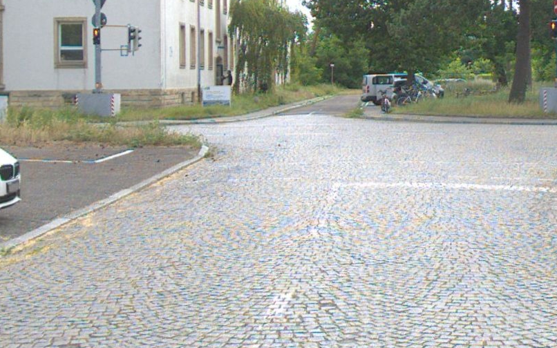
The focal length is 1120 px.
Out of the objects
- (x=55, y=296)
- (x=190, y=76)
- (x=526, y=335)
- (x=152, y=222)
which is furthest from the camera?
(x=190, y=76)

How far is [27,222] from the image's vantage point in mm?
13356

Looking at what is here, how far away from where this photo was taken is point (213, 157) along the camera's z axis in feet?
77.3

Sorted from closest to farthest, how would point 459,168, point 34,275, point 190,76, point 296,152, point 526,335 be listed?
1. point 526,335
2. point 34,275
3. point 459,168
4. point 296,152
5. point 190,76

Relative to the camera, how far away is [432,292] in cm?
817

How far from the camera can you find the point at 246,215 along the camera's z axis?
1314 centimetres

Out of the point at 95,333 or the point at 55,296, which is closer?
the point at 95,333

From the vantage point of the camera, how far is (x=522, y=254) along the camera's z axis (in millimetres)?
9860

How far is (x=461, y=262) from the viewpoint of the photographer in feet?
31.1

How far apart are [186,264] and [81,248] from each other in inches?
76.2

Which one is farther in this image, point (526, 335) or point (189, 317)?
point (189, 317)

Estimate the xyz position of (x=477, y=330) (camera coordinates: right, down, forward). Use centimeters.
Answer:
(122, 92, 682)

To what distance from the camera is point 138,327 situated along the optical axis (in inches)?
291

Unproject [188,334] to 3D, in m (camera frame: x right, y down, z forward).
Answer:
(-0.56, 0.96, 7.27)

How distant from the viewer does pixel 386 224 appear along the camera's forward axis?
12.0m

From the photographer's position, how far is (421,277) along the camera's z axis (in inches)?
343

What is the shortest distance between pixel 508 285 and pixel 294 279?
1650mm

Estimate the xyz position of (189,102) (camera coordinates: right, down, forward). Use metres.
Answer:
(-4.67, -3.64, 60.23)

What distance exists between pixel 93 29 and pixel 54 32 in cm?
183

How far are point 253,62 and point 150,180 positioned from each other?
5431cm

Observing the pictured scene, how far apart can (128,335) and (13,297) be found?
5.73 ft

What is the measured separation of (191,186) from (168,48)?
38014 millimetres

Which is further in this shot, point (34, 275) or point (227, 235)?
point (227, 235)
